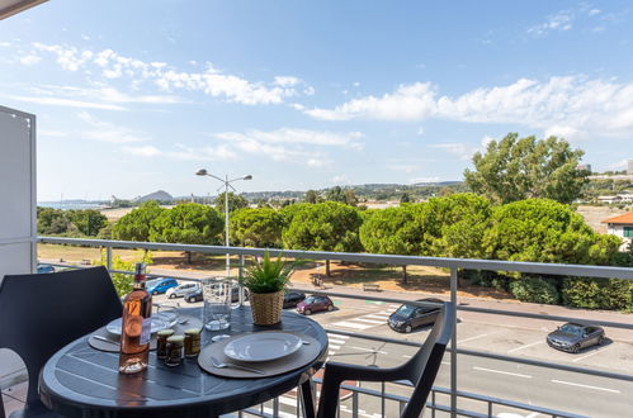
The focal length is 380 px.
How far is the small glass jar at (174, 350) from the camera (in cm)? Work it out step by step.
Edge pixels: (175, 334), (174, 366)
True size ~ 7.0 cm
Size in the image = sqrt((175 - 174)**2 + (366 - 334)**2) = 32 px
Distance = focal length * true size / size in the image = 380 * 7.0 / 32 = 83.1 cm
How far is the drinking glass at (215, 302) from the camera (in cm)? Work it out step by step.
Edge pixels: (217, 278), (217, 331)
True size ~ 14.9 cm
Size in the image = 331 - 278 = 53 px
Distance = focal length * true size / size in the image = 380 * 14.9 / 53 = 106.8 cm
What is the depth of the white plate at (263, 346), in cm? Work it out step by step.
Edge pixels: (223, 351), (304, 342)
True size ~ 19.2 cm
Size in the image = sqrt((304 - 223)**2 + (351 - 342)**2) = 81 px
Distance = focal length * true size / size in the image = 380 * 19.2 / 81 = 90.1 cm
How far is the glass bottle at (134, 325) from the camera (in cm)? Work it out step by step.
Edge pixels: (139, 263), (132, 374)
True size ~ 25.6 cm
Size in the image = sqrt((139 - 132)**2 + (374 - 263)**2) = 111 px
Distance = focal length * true size / size in the image = 380 * 25.6 / 111 = 87.6 cm
